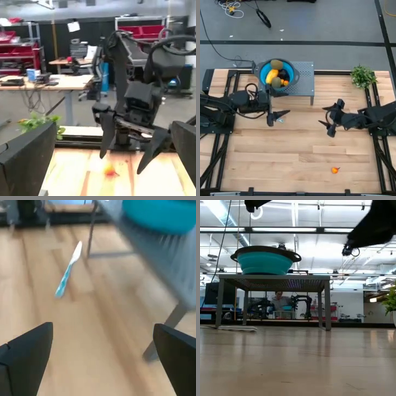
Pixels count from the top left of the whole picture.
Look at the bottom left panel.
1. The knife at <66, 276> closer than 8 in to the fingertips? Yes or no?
no
